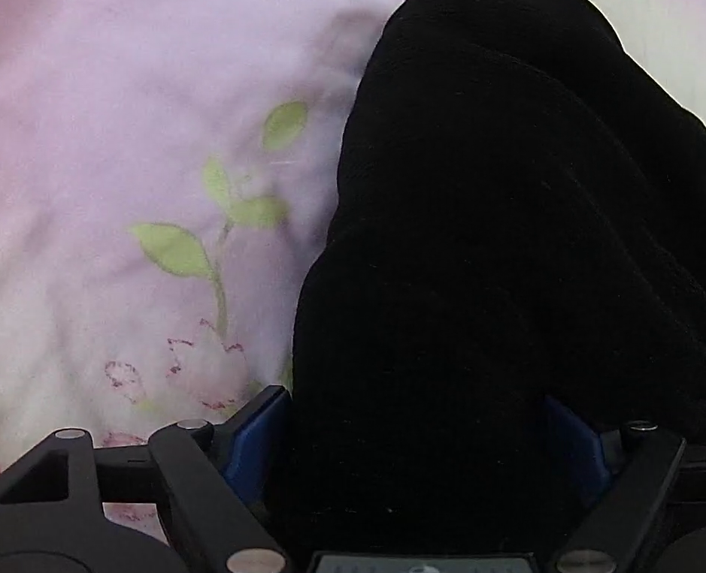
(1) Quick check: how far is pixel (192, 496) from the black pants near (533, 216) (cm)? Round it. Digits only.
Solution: 11
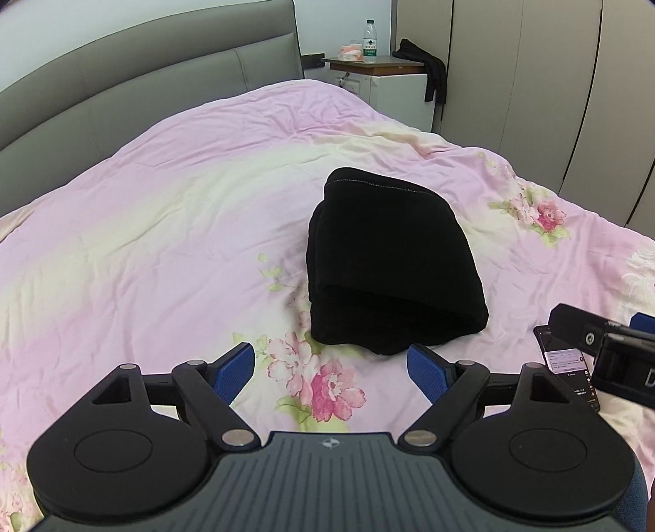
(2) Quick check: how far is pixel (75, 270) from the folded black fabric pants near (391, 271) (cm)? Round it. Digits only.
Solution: 59
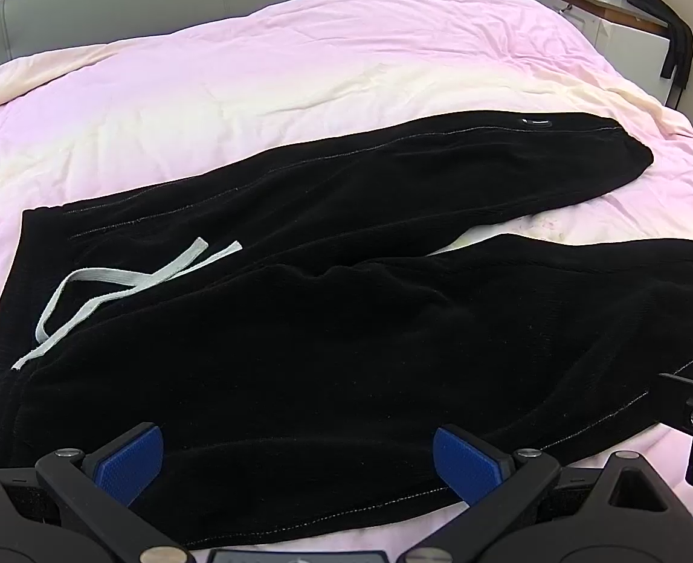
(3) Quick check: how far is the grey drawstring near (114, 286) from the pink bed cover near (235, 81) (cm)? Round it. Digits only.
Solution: 47
